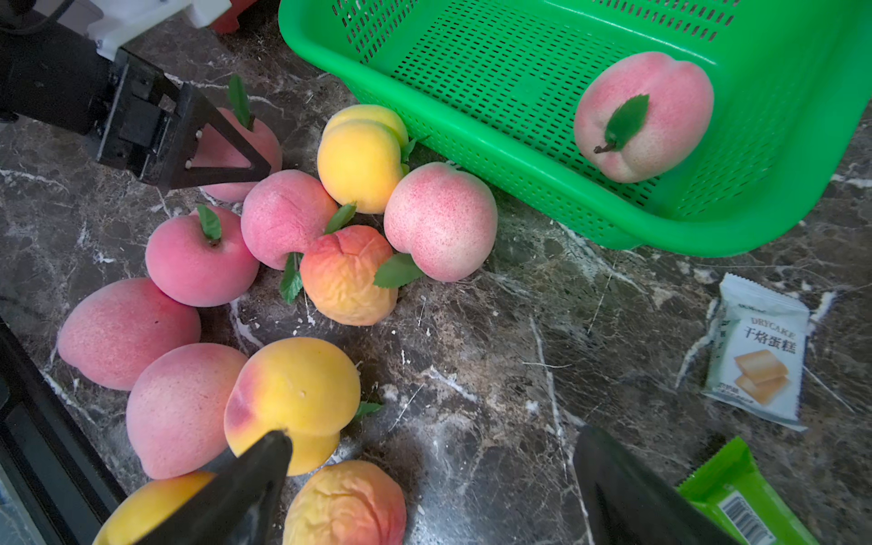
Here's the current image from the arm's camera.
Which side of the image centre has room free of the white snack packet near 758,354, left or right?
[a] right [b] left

[b] left

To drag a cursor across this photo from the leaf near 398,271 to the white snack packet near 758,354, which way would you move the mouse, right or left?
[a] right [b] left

[a] right

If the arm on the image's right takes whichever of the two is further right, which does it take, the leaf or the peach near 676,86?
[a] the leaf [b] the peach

[b] the peach

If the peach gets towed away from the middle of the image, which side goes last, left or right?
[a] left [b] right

[a] left

